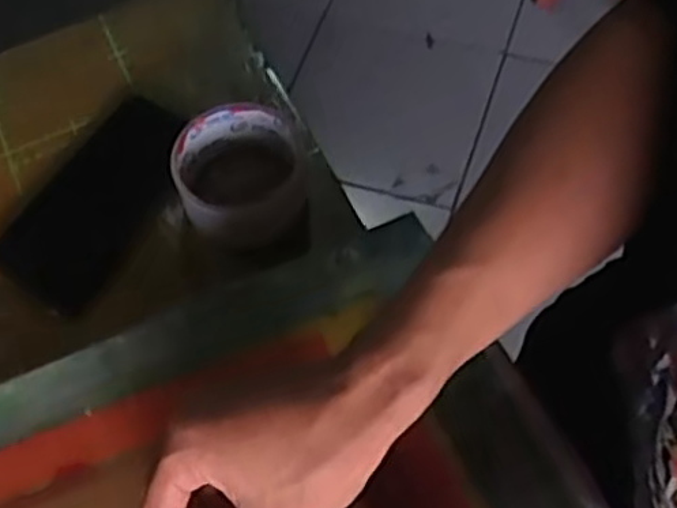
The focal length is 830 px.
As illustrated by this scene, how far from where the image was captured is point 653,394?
41.5 cm

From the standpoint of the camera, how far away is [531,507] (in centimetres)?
44.6

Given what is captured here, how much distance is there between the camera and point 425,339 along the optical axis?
375 millimetres

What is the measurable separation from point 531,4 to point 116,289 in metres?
1.740

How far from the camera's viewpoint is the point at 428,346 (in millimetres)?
375

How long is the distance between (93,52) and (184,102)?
0.347 feet

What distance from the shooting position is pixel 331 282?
50.6cm

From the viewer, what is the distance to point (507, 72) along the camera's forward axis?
77.20 inches

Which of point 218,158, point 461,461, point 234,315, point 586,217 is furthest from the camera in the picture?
point 218,158

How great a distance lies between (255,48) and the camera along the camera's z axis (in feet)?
2.092

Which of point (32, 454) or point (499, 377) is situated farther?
point (499, 377)

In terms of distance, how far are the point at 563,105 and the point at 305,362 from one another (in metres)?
0.191

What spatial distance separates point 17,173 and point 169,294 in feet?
0.543

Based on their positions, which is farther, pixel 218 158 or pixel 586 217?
pixel 218 158

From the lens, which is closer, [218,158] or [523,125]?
[523,125]

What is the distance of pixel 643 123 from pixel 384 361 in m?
0.169

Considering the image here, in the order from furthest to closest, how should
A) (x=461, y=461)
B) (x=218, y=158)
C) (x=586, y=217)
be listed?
(x=218, y=158), (x=461, y=461), (x=586, y=217)

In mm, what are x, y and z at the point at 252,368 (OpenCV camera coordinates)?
(-50, 65, 472)

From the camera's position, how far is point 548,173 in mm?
404

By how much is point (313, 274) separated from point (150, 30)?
0.266 m

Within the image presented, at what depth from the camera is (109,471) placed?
1.425 feet

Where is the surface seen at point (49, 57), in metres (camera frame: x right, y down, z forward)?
(-0.233, -0.158, 0.653)

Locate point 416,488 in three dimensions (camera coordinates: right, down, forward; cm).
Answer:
(4.0, 12.4, 44.7)
